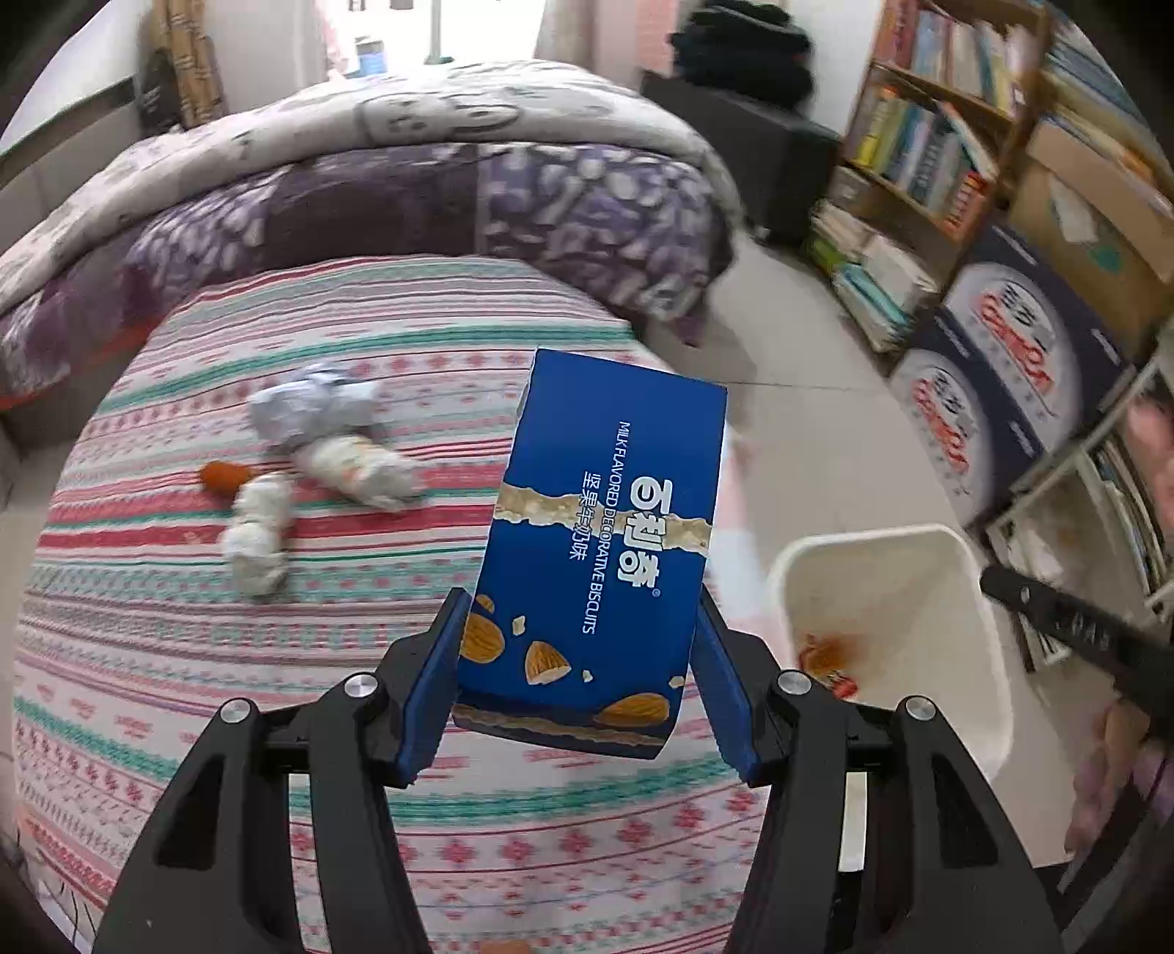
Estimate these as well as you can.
Q1. Width of the blue biscuit box near 588,588 please.
A1. Just about 0.052 meters.

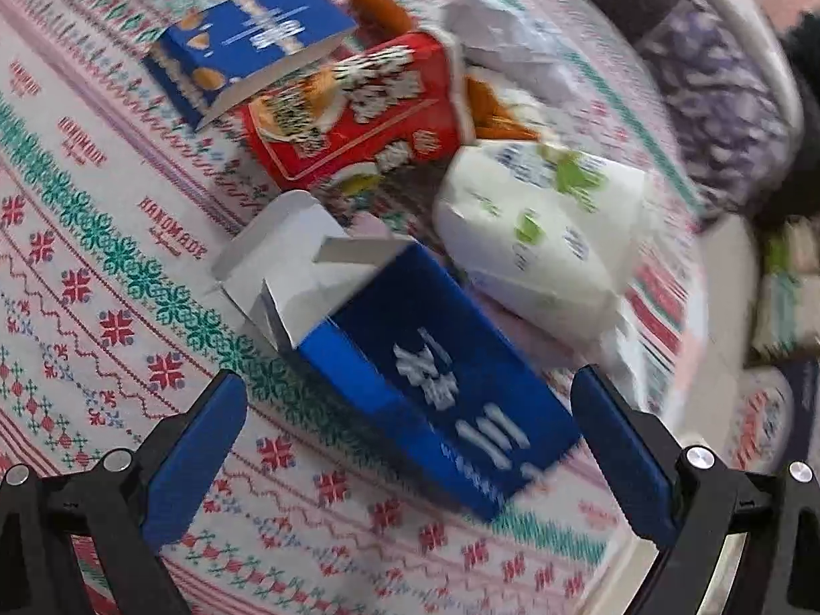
Q2. Width of the large blue carton near 374,313 please.
A2. Just about 0.054 meters.

